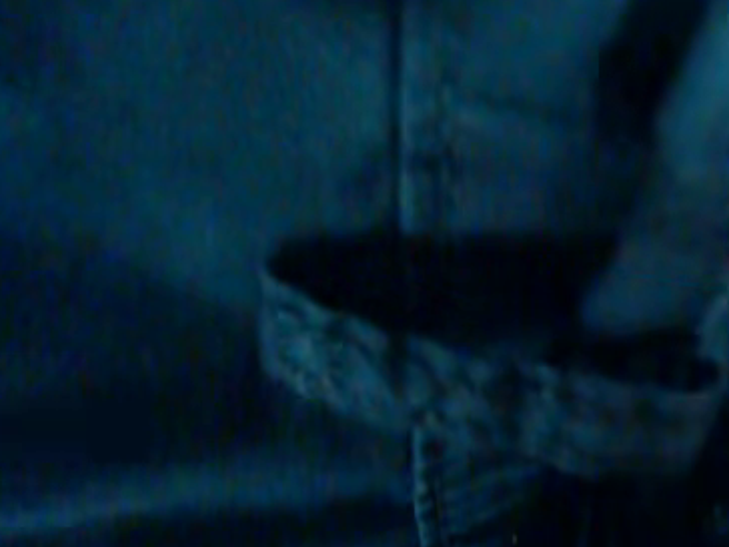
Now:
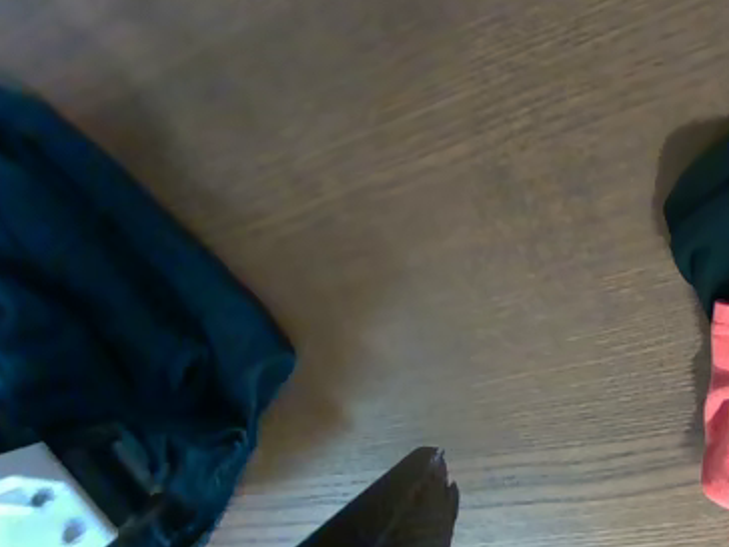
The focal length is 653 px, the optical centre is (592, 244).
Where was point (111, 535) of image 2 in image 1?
out of view
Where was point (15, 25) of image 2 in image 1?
out of view
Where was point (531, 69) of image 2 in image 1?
out of view
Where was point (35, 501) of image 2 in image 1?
out of view
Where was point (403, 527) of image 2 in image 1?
on the gripper
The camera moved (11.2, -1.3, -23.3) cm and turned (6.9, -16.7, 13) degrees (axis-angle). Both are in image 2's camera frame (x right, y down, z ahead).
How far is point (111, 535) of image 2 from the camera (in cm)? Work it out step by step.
Same point in image 1: out of view, so can't triangulate
Estimated depth ≈ 26.9 cm
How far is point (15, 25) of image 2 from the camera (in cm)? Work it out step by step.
Same point in image 1: out of view, so can't triangulate
Estimated depth ≈ 36.6 cm
